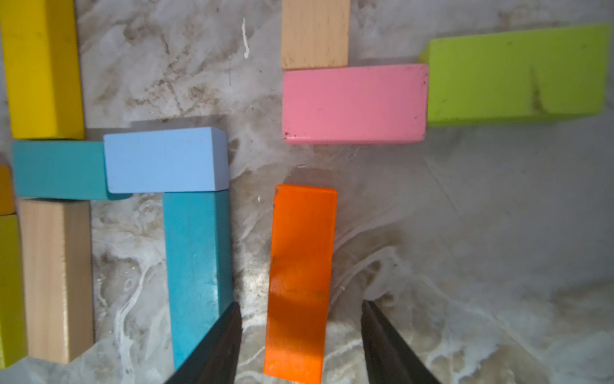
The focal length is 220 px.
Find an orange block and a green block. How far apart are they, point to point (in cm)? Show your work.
Orange block: at (301, 266), depth ≈ 10.1 cm
Green block: at (515, 74), depth ≈ 8.3 cm
Gap in the image plane ≈ 11.2 cm
Depth gap = 10.1 − 8.3 = 1.8 cm
Distance = √(gap in the image plane² + depth gap²) = √(11.2² + 1.8²) = 11.3 cm
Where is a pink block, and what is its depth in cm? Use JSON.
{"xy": [353, 105], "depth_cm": 9.1}
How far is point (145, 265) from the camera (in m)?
0.129
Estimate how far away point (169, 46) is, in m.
0.116
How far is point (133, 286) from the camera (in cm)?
13.2
